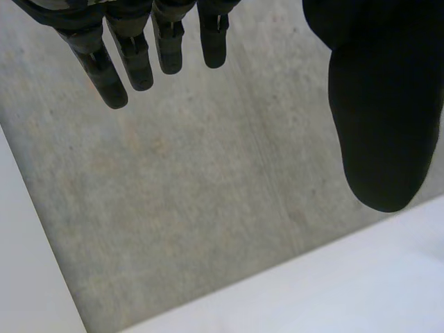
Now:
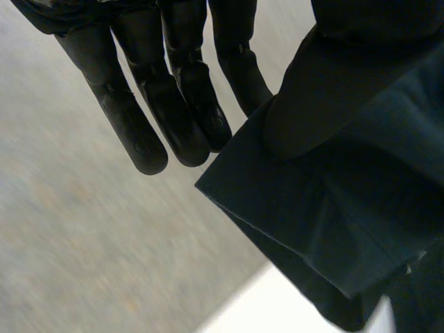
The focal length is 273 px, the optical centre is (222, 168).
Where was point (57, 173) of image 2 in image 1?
[145, 124]
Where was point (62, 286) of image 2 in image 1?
[124, 215]
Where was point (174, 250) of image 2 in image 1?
[218, 218]
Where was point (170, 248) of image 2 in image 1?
[215, 215]
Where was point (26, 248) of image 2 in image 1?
[107, 177]
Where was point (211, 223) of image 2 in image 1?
[255, 206]
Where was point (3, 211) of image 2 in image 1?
[99, 142]
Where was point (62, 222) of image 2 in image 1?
[138, 165]
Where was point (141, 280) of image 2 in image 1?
[184, 233]
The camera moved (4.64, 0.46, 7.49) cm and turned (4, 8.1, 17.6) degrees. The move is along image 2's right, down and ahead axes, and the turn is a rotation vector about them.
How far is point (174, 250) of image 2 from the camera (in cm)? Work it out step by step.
Match in image 1: (218, 218)
Lens distortion: small
Without the rotation = (218, 218) rotated by (-4, -8.1, -17.6) degrees = (198, 243)
Disparity in x = 198 - 174 = 24 px
Pixels from centre = 198 - 222 = -24 px
Depth = (focal length * move right - pixels from centre * move ahead) / disparity = (273 * 4.64 - (-24) * 7.49) / 24 = (1266.72 - (-179.76)) / 24 = 1446.48 / 24 = 60.3 cm
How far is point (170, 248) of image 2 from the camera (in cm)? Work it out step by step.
Match in image 1: (215, 215)
Lens distortion: small
Without the rotation = (215, 215) rotated by (-4, -8.1, -17.6) degrees = (194, 241)
Disparity in x = 194 - 170 = 24 px
Pixels from centre = 194 - 222 = -28 px
Depth = (focal length * move right - pixels from centre * move ahead) / disparity = (273 * 4.64 - (-28) * 7.49) / 24 = (1266.72 - (-209.72)) / 24 = 1476.44 / 24 = 61.5 cm
